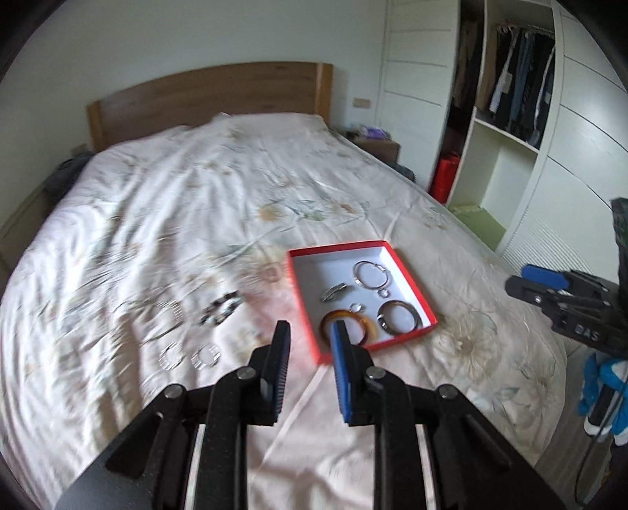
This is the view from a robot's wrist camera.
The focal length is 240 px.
Who's farther from the camera here, the red box at (337, 246) or the surface at (148, 319)? Answer: The red box at (337, 246).
Depth reading at the silver watch at (334, 292)? Answer: About 41.1 centimeters.
Camera distance of the surface at (174, 367)? Answer: About 29.9 centimeters.
Is distance camera to the surface at (320, 254) smaller than 27 centimeters? Answer: No.
